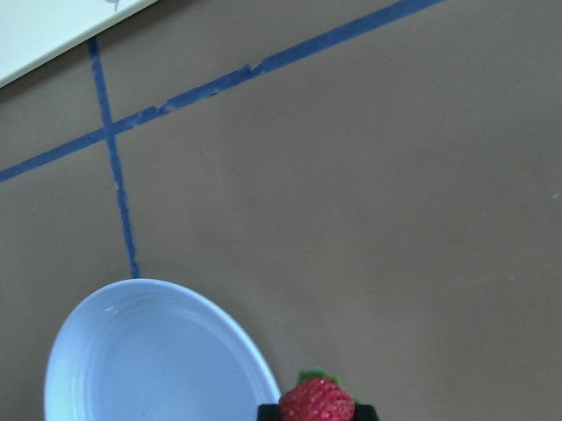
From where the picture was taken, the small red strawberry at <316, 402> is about 15 centimeters away.
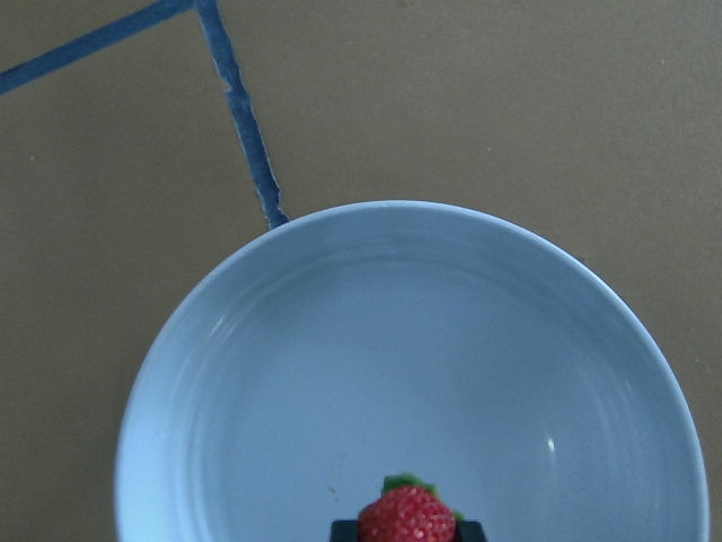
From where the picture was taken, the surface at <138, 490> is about 19 centimeters away.
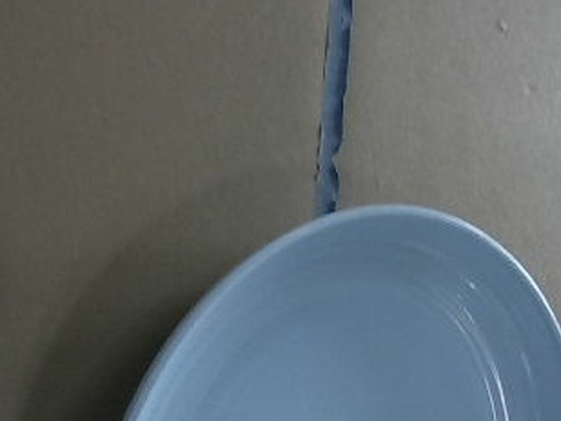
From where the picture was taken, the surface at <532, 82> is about 34 centimeters away.
